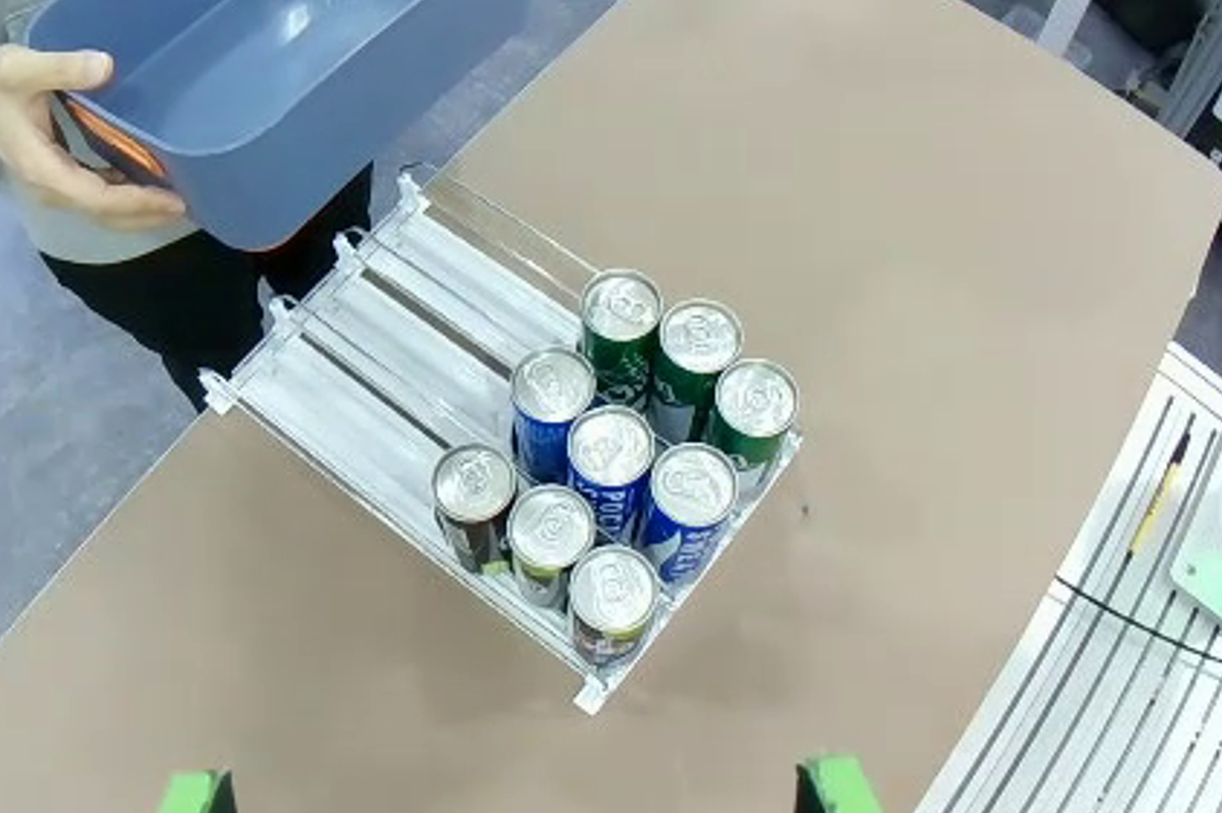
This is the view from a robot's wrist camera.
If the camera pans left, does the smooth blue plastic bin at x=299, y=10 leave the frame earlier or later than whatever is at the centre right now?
later
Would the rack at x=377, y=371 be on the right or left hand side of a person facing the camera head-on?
right
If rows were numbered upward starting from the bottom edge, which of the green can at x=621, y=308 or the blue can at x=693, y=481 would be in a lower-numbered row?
the blue can
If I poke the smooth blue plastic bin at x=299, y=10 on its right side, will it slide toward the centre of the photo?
no
